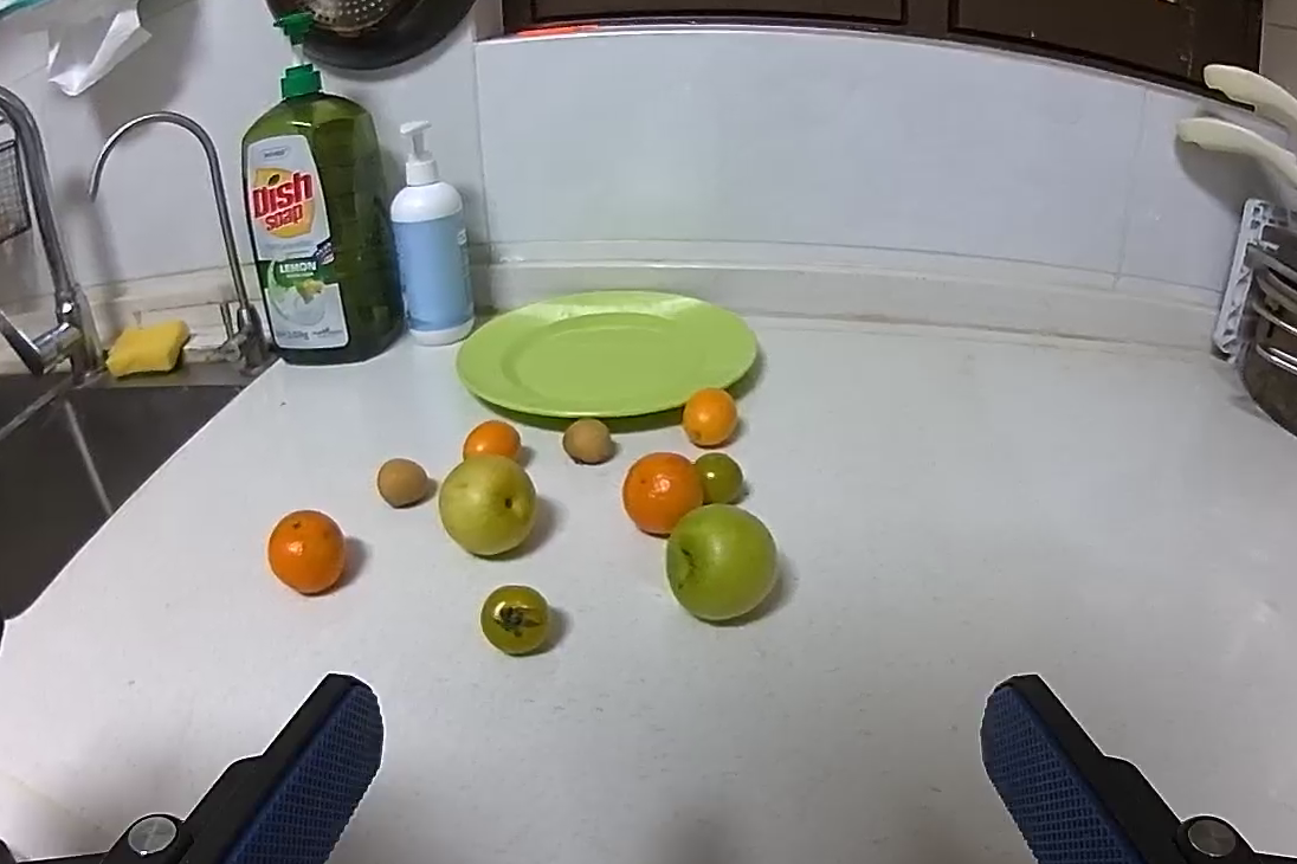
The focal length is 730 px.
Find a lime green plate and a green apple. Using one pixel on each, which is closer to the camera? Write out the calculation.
Lime green plate: pixel (615, 349), depth ≈ 56.2 cm
Green apple: pixel (721, 558), depth ≈ 29.9 cm
Depths: 29.9 < 56.2
Answer: green apple
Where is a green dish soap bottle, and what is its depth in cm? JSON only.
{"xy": [314, 162], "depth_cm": 47.2}
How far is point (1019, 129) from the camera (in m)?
0.530
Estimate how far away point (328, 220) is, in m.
0.498
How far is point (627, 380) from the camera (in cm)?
51.3
